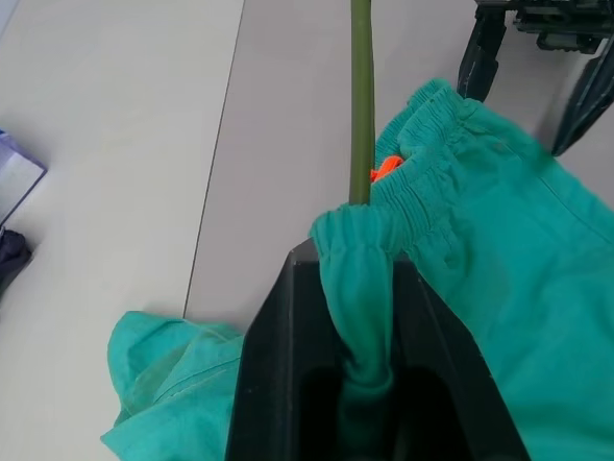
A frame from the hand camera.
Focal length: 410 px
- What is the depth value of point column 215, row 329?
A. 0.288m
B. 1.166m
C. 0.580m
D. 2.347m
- A.
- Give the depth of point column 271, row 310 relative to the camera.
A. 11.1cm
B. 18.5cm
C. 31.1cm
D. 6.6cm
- D.
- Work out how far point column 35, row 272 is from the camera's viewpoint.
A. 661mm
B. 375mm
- B.
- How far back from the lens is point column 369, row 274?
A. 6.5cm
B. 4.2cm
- A.
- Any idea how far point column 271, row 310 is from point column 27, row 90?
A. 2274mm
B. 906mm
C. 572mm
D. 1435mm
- C.
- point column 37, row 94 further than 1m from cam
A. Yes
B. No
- B.
